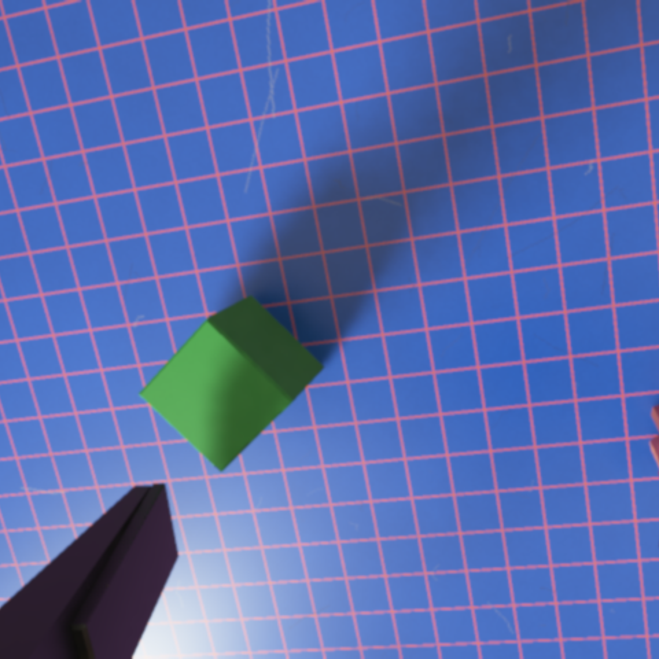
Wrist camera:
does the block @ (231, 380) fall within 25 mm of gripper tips no
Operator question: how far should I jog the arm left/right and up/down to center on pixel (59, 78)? left by 75 mm, up by 76 mm
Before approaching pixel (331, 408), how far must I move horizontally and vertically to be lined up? left by 19 mm, up by 7 mm
